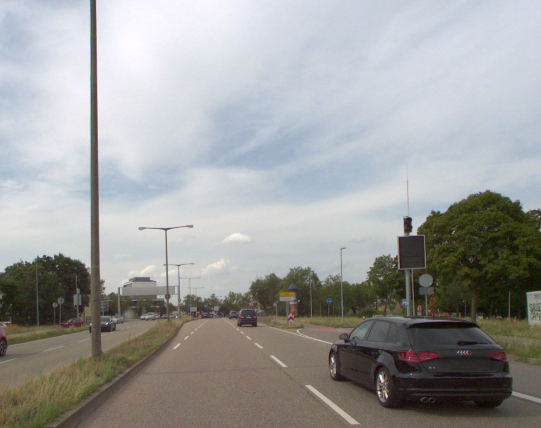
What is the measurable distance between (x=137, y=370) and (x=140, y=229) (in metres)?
36.0

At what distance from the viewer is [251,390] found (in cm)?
791

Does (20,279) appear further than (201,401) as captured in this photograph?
Yes

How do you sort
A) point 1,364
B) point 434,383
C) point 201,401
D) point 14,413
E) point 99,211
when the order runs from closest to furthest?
point 14,413 → point 434,383 → point 201,401 → point 99,211 → point 1,364

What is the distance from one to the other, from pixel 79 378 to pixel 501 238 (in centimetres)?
4047

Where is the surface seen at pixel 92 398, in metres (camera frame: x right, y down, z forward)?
(-2.74, 2.74, 6.05)

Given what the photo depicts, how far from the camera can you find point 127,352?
11.4 m

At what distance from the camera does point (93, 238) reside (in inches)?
392

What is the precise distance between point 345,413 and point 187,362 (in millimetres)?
7001

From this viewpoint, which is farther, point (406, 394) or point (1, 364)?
point (1, 364)

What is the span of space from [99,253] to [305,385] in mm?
5517

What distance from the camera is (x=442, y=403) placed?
5699 millimetres

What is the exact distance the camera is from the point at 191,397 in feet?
23.5

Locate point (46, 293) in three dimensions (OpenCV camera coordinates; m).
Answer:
(-35.83, 11.82, 64.53)

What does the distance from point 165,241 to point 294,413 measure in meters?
39.9

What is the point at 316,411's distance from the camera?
6166 mm

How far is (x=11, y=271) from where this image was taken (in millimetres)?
69796

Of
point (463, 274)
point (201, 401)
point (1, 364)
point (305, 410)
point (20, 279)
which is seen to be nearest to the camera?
point (305, 410)

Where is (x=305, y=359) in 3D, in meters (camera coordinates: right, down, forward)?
(1.02, 4.35, 13.18)

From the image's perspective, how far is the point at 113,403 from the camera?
6440 millimetres

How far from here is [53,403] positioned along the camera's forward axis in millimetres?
4948

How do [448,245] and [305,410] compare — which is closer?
[305,410]

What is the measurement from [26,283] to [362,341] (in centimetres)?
6719
